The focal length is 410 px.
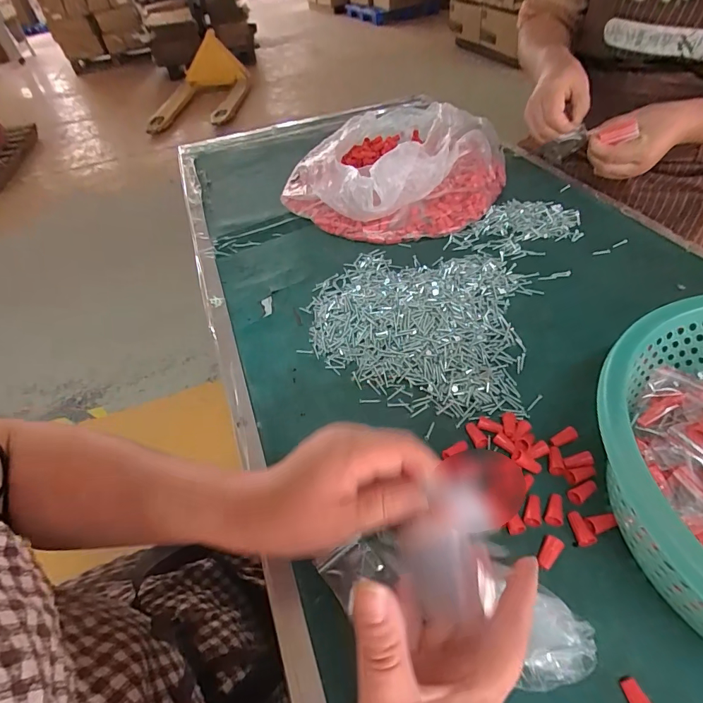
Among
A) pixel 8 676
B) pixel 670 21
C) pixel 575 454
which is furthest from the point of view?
pixel 670 21

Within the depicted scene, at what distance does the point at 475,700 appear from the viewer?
173 mm

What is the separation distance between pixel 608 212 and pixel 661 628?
1.791 feet

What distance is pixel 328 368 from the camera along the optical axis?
1.430 ft

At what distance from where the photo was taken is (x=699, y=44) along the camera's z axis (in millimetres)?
554

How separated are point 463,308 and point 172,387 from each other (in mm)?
1339

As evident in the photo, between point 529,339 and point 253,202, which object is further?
point 253,202

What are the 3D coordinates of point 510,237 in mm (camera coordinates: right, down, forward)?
(223, -159, 569)

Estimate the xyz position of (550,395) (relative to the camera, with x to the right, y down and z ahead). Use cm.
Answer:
(18.8, 4.2, 38.5)

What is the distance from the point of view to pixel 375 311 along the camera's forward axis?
44.6cm

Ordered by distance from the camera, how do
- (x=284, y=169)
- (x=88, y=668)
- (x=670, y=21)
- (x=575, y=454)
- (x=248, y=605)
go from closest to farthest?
1. (x=88, y=668)
2. (x=575, y=454)
3. (x=248, y=605)
4. (x=670, y=21)
5. (x=284, y=169)

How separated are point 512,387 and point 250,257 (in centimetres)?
41.1

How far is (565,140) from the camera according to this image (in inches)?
23.01

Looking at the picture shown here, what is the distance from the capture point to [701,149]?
24.65 inches

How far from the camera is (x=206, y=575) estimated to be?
15.15 inches

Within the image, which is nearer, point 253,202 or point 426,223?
point 426,223

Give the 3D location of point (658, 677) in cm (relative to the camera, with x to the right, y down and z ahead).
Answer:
(18.4, 19.5, 24.4)

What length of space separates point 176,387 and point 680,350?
150.3cm

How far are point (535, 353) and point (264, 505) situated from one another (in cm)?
31.5

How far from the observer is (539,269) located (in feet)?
1.684

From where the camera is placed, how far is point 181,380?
4.974 feet

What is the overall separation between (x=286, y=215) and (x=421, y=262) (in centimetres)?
25.9

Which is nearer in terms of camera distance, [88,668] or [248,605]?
[88,668]
